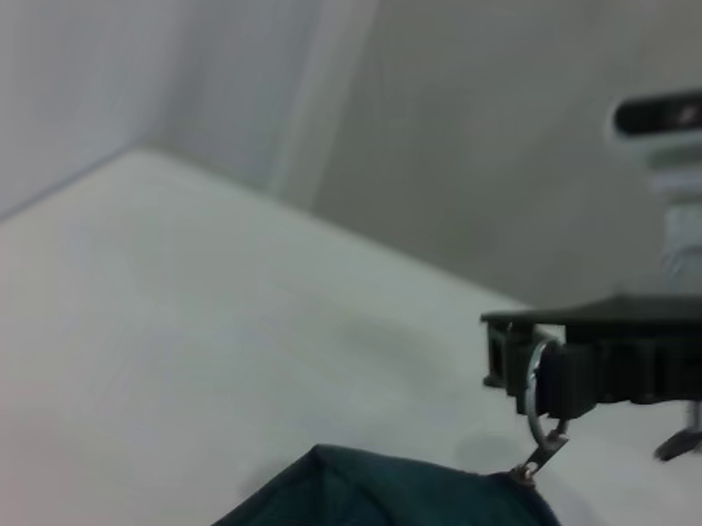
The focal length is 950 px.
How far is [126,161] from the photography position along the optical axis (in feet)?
2.644

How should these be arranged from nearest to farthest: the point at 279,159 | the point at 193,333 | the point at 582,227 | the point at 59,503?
the point at 59,503 → the point at 193,333 → the point at 279,159 → the point at 582,227

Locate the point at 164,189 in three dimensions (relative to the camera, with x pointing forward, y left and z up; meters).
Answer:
(0.785, 0.154, 0.061)

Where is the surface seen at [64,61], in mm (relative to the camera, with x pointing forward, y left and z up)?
(637, 190, 134)

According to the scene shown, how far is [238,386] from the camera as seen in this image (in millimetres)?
588

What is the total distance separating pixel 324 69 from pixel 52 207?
696mm

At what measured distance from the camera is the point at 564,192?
1559 mm

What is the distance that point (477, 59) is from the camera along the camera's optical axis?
1489 mm

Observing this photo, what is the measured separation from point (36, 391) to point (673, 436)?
1.410 ft

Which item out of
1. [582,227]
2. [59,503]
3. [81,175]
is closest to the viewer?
[59,503]

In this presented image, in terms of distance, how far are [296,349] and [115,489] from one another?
19.0 cm

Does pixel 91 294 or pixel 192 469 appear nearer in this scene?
pixel 192 469

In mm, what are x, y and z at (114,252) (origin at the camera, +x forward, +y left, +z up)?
(677, 169, 7)

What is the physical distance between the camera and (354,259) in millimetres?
784

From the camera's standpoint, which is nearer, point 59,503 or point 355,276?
point 59,503

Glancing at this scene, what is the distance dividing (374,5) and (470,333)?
846 mm

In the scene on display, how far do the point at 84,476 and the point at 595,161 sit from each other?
120.1cm

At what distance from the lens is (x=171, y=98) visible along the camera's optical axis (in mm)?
853

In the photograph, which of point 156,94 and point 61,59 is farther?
point 156,94

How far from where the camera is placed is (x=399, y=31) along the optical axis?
58.50 inches

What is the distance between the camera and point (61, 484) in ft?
1.556

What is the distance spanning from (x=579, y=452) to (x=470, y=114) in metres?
0.955

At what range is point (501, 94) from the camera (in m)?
1.506
